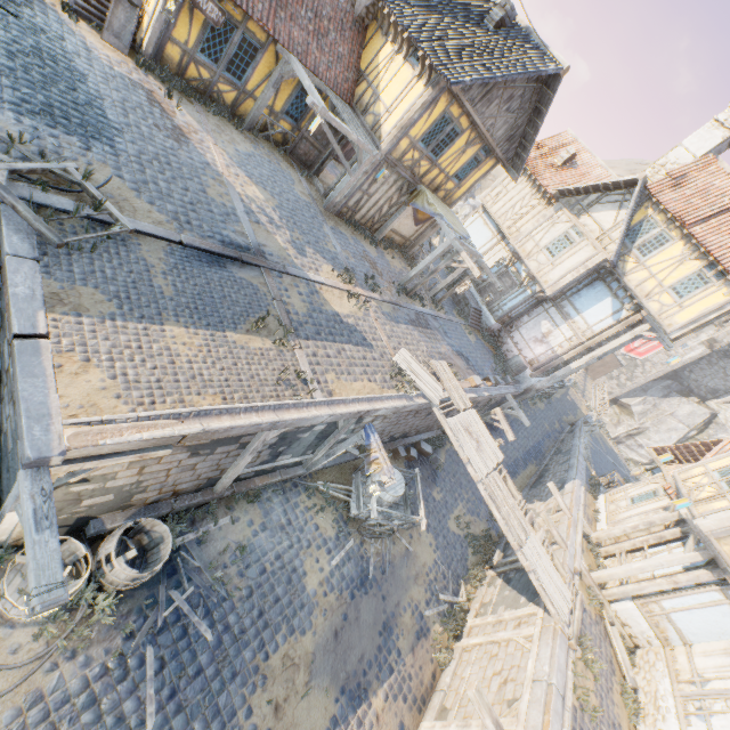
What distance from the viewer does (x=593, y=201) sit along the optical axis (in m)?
18.5

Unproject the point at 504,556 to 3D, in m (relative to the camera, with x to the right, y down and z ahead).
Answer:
(5.81, 7.94, 15.17)

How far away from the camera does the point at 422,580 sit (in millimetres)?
12008

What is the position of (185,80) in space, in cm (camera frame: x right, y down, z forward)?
(-569, -901, 1155)

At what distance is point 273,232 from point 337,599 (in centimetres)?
1028

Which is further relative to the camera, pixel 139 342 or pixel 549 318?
pixel 549 318

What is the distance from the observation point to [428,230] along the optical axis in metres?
18.2

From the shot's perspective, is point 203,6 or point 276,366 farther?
point 203,6

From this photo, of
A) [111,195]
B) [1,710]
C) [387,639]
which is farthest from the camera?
[387,639]

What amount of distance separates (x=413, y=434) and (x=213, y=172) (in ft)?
38.0

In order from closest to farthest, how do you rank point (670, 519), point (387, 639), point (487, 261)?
point (387, 639) < point (670, 519) < point (487, 261)

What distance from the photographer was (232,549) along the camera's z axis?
328 inches

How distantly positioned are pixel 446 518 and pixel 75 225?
14.7 meters

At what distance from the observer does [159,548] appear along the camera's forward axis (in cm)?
697

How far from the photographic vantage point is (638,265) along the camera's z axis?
17391 mm

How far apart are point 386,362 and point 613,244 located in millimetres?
14360

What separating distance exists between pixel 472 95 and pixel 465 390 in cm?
1045

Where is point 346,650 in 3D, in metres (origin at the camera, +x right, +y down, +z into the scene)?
(-0.46, 6.99, 8.93)

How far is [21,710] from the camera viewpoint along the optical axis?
17.0 feet

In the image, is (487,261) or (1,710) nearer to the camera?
(1,710)

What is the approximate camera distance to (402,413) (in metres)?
12.0

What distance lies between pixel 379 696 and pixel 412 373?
8416mm

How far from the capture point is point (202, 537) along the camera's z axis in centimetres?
803
